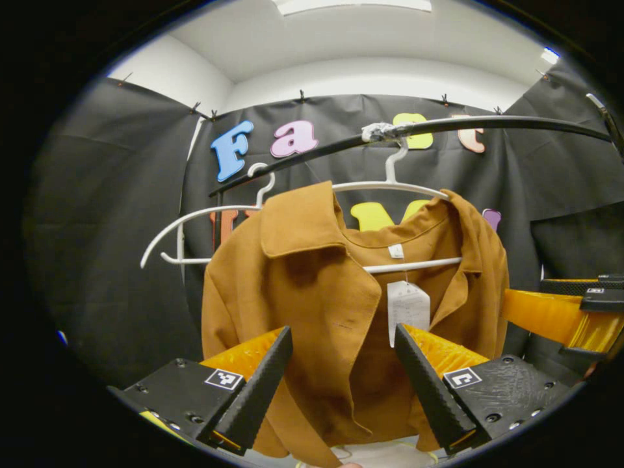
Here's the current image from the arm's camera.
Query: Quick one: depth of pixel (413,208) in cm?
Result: Approximately 66.1 cm
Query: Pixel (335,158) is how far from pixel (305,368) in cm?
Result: Approximately 80.4 cm
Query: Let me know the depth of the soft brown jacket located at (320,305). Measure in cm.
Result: Approximately 16.7 cm
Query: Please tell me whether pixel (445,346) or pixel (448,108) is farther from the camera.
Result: Pixel (448,108)
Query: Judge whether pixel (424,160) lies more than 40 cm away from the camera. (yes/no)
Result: Yes
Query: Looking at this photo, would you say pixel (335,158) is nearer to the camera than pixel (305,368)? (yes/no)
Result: No
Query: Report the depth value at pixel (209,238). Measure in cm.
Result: Approximately 85.9 cm
